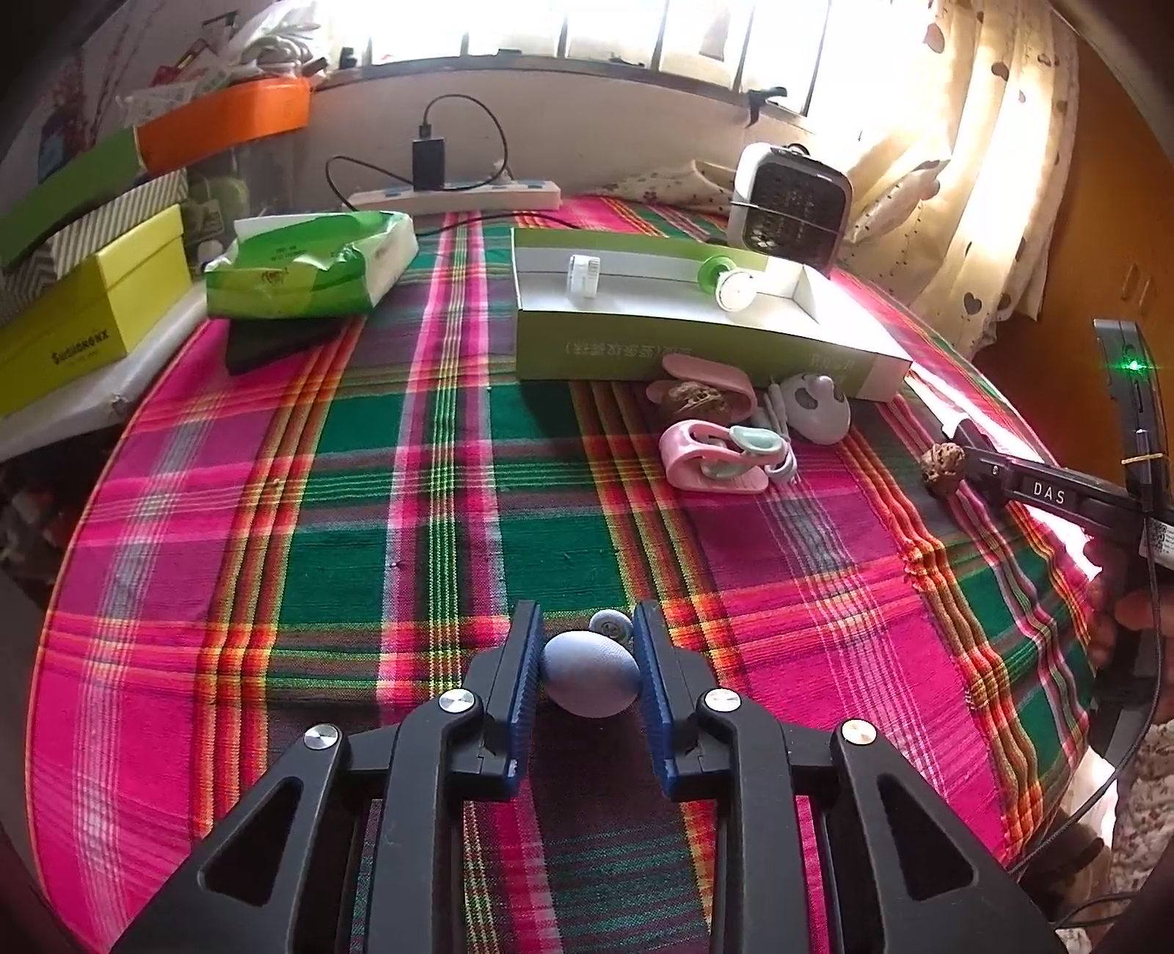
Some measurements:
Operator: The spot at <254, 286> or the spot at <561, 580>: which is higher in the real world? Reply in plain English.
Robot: The one that's higher is the spot at <254, 286>.
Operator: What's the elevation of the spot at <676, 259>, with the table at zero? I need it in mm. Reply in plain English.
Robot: The spot at <676, 259> is 21 mm above the table.
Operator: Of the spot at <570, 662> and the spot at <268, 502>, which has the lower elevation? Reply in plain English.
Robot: The one that's lower is the spot at <268, 502>.
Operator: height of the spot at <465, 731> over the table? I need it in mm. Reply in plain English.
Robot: Relative to the table, the height of the spot at <465, 731> is 41 mm.
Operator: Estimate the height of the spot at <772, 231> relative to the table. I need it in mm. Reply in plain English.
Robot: Measured up from the table, the spot at <772, 231> is at 44 mm.
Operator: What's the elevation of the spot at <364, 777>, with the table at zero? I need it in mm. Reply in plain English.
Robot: The spot at <364, 777> is 43 mm above the table.
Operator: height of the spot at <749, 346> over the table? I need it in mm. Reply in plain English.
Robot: Relative to the table, the height of the spot at <749, 346> is 28 mm.
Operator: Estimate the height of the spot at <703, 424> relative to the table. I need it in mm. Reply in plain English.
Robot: Measured up from the table, the spot at <703, 424> is at 21 mm.
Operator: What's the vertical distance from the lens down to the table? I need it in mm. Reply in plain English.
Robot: The camera is 122 mm above the table.
